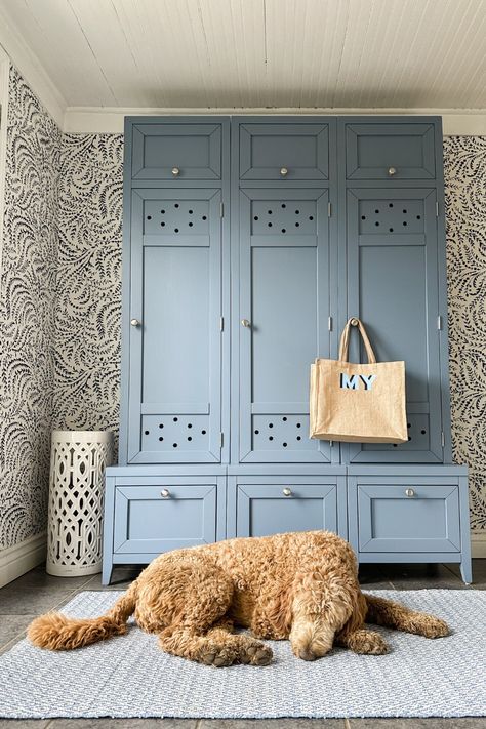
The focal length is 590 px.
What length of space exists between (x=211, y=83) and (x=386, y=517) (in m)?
2.23

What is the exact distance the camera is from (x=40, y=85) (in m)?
2.86

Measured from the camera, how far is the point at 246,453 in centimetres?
260

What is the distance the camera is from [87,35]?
2588 mm

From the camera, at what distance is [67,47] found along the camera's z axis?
8.80 ft

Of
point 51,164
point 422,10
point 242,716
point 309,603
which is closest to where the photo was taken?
point 242,716

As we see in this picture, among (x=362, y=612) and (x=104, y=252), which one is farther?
(x=104, y=252)

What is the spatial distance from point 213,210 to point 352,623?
1858 mm

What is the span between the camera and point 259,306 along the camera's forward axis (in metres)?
2.69

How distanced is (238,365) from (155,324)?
42 centimetres

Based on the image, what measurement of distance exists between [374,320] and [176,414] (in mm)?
989

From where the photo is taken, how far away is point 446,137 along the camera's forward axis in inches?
126

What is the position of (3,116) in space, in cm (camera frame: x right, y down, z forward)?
(-100, -103, 246)

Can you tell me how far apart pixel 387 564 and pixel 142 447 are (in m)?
1.31

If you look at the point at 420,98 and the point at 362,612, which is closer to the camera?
the point at 362,612

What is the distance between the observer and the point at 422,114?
10.5ft

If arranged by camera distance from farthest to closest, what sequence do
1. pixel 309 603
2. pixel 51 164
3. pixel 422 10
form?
1. pixel 51 164
2. pixel 422 10
3. pixel 309 603

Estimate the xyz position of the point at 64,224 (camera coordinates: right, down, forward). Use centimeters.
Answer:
(-96, -75, 316)

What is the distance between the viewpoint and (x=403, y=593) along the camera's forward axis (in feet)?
7.42

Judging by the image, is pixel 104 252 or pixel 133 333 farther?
pixel 104 252

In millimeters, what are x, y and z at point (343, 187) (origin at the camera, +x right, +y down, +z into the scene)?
(466, -819, 2727)

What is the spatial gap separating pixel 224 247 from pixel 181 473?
1033mm

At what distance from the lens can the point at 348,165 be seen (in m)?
2.73
